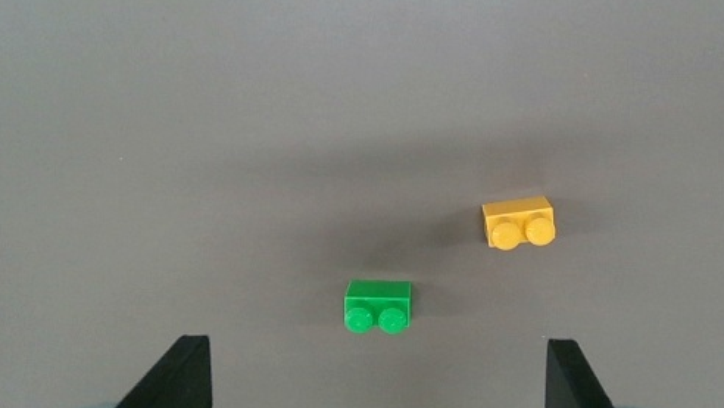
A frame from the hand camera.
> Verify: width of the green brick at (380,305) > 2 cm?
yes
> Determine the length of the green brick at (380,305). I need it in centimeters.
Roughly 6.3 cm at its longest.
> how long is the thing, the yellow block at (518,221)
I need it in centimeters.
That's around 6.1 cm.
